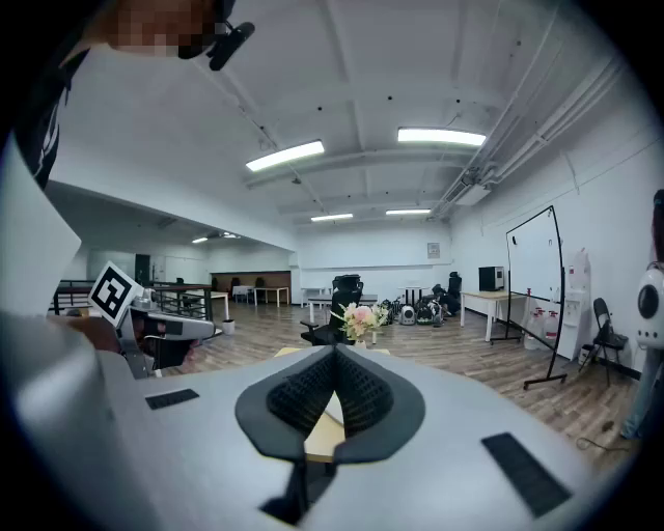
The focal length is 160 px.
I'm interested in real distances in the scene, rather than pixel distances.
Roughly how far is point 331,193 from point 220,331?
4465mm

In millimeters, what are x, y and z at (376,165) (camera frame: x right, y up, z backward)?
(838, 2157, -2915)

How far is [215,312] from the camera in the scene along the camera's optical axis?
12.371 ft

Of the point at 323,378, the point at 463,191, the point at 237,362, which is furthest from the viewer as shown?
the point at 463,191

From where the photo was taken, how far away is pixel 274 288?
18.758ft

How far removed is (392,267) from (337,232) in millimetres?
2362

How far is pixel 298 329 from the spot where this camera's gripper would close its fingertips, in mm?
3613

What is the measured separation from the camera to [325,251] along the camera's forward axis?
5819 millimetres

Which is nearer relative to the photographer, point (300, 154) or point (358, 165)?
point (300, 154)

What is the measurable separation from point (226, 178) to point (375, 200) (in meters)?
4.022

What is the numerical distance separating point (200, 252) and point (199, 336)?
7310 millimetres

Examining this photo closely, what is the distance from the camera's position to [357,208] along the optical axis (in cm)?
483.3

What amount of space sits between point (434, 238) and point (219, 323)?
7.088 meters

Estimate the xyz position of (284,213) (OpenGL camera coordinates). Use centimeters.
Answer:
(-168.2, 182.4, -491.4)

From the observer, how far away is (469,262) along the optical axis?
3952 millimetres

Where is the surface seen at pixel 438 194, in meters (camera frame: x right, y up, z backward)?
(3.178, 2.305, -4.155)

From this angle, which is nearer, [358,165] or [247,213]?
[358,165]

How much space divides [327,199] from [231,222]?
9.431ft

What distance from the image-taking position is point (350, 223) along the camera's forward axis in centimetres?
580.0

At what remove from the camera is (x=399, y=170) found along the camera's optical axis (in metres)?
3.338

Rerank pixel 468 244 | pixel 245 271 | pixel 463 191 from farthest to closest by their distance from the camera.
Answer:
pixel 245 271 → pixel 468 244 → pixel 463 191

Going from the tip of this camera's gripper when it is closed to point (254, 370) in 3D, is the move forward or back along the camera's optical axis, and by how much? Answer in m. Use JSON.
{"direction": "back", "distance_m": 0.042}

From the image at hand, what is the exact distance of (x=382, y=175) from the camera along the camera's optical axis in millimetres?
3590

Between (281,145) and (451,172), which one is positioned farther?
(451,172)

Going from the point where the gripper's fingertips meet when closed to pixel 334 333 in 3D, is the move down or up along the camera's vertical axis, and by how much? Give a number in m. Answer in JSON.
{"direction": "down", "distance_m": 0.665}

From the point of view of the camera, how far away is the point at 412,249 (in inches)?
210.04

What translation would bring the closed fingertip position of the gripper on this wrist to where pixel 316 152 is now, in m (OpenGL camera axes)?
(-0.269, 1.737, -1.890)
